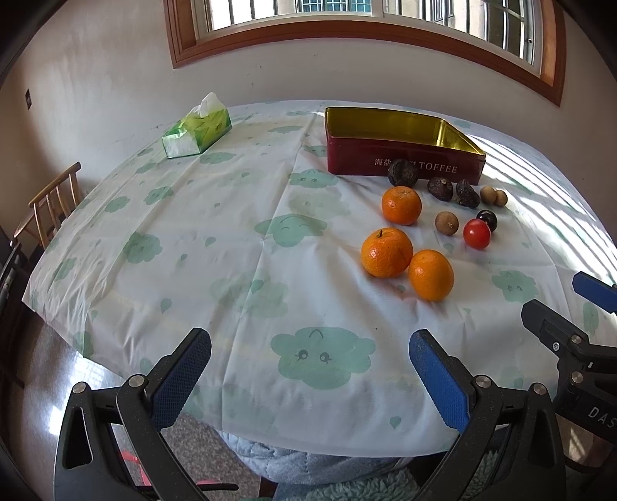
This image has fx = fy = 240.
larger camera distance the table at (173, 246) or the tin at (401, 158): The tin
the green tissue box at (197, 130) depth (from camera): 35 centimeters
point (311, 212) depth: 24 centimeters
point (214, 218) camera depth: 25 centimeters
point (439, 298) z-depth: 15 centimeters
